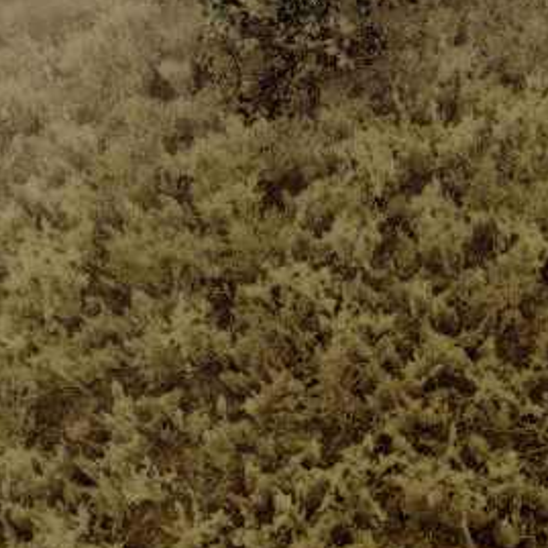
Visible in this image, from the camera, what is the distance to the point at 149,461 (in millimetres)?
4258

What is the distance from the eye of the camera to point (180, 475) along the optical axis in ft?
14.5

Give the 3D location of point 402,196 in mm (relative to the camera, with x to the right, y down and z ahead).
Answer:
(1070, -619, 5333)

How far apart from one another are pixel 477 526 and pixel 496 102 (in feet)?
12.6

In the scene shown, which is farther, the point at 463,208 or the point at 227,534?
the point at 463,208

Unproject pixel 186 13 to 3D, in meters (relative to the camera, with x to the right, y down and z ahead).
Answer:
(-0.97, -2.97, 7.83)

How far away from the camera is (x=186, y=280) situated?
5.11m

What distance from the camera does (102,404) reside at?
492 cm

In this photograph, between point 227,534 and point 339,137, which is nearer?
point 227,534

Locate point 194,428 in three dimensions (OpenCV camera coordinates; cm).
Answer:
(-54, 109, 451)

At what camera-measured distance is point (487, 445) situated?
13.6 ft

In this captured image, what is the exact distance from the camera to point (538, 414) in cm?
373

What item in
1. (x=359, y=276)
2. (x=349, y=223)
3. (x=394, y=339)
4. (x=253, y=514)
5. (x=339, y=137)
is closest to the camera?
(x=253, y=514)

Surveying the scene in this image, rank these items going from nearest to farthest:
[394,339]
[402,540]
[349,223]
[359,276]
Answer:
[402,540] < [394,339] < [359,276] < [349,223]

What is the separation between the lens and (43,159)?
646 cm

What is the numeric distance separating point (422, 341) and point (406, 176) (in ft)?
6.04

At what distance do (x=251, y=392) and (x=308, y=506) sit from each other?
2.77 ft

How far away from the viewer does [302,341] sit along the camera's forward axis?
4328mm

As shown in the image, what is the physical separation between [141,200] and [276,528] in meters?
3.33

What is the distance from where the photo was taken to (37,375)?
4957 mm

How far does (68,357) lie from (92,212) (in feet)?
4.76

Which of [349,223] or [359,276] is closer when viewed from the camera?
[359,276]

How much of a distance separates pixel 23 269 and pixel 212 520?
8.68 ft
